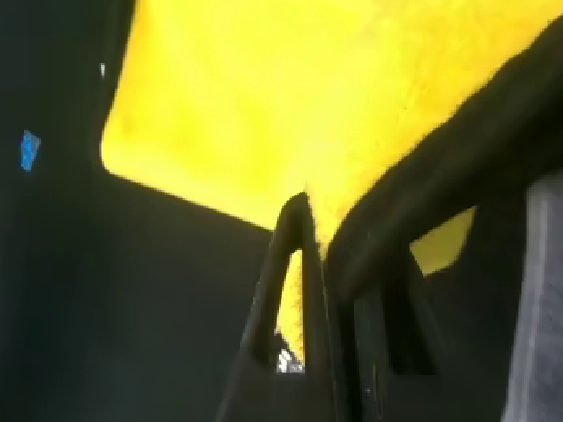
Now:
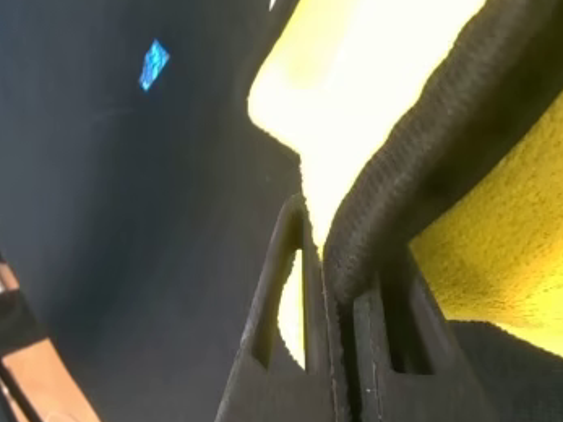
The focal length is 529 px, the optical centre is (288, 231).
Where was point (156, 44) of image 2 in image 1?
[27, 133]
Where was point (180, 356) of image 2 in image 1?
[110, 381]
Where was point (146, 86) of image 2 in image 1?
[28, 168]
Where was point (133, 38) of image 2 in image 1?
[6, 132]
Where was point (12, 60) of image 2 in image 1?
out of view
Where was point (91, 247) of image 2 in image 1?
[14, 317]
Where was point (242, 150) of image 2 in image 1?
[113, 198]
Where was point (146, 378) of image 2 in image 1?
[88, 412]
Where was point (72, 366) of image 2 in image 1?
out of view
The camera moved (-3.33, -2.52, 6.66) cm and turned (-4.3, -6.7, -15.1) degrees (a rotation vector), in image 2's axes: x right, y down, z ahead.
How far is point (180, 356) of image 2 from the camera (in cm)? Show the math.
In image 1: (110, 381)
Lens distortion: small
Corrected for the turn = (110, 381) rotated by (4.3, 6.7, 15.1) degrees = (152, 294)
Parallax in y = 294 - 356 = -62 px
Pixels from centre = 294 - 231 = 63 px
Depth = (focal length * move down - pixels from centre * move ahead) / parallax = (529 * (-2.52) - 63 * 6.66) / (-62) = (-1333.08 - 419.58) / (-62) = -1752.66 / (-62) = 28.3 cm
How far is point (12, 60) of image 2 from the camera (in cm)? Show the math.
In image 1: out of view, so can't triangulate
Depth by eye: about 39.2 cm
